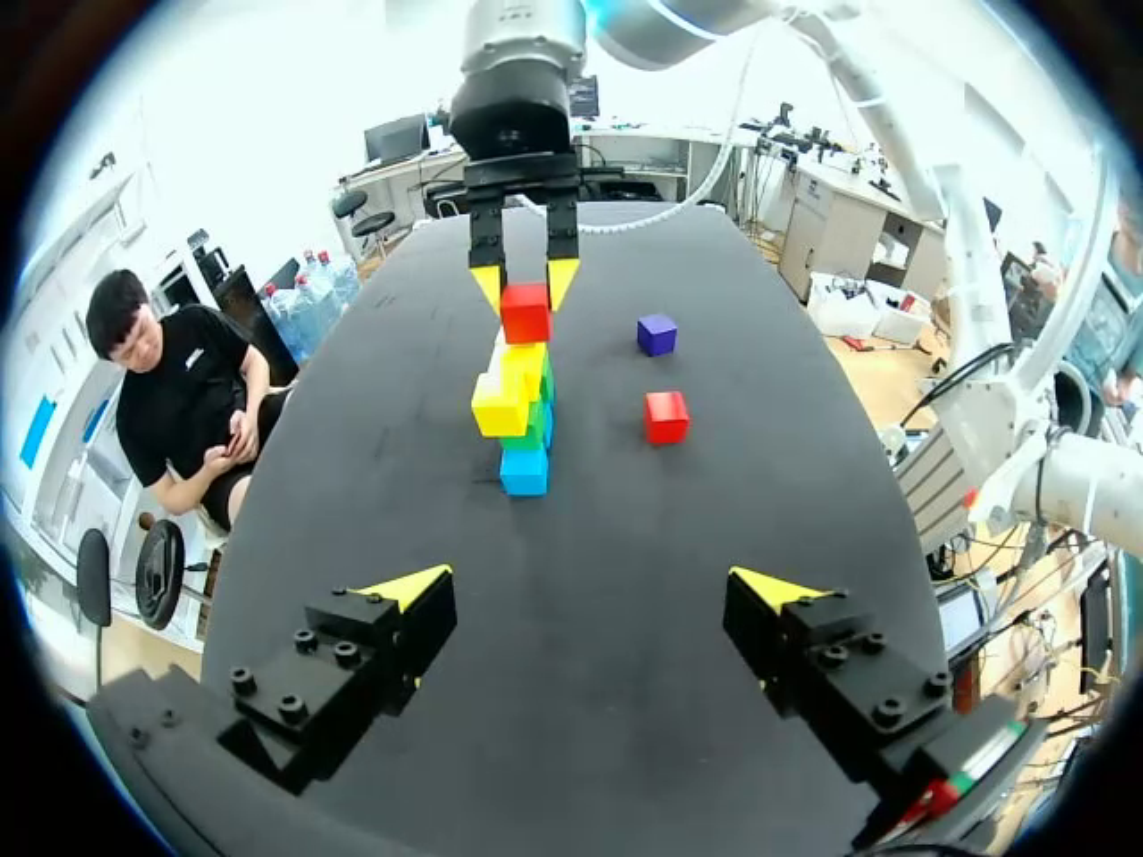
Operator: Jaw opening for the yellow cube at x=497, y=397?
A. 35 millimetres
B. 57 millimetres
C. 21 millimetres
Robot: A.
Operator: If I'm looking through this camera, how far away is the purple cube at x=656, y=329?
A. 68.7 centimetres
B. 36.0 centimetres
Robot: B.
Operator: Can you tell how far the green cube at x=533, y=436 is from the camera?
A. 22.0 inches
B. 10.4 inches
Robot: B.
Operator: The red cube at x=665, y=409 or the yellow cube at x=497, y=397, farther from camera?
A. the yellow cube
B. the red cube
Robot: B.
